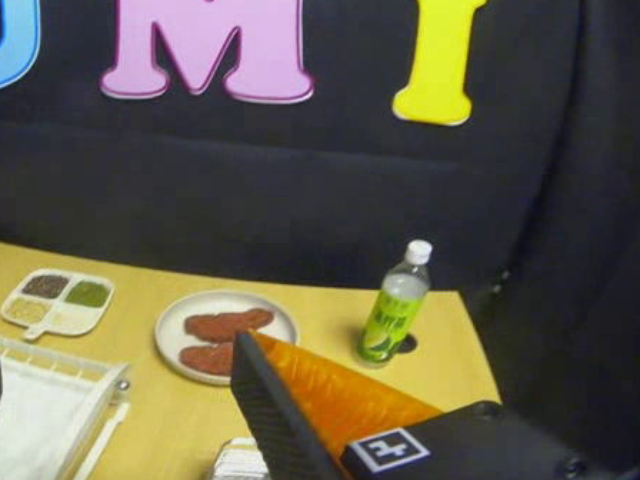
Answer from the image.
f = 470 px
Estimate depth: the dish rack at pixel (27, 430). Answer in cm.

41.2

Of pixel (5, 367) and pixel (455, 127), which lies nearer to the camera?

pixel (5, 367)

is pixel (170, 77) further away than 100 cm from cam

No

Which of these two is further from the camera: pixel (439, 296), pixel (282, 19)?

pixel (439, 296)

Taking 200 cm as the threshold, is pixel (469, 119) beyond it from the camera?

No

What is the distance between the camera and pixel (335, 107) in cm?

76.6

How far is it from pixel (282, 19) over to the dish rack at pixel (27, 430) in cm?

74.9

